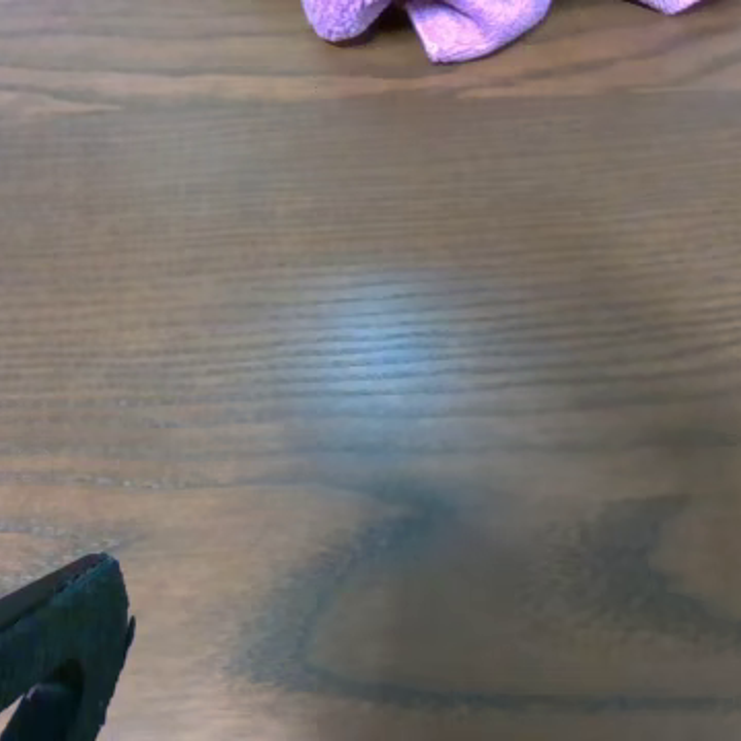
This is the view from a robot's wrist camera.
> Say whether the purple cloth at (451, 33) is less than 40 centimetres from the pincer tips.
Yes.
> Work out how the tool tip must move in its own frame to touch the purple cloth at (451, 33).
0.2 centimetres right; 8.3 centimetres up; 25.2 centimetres forward.
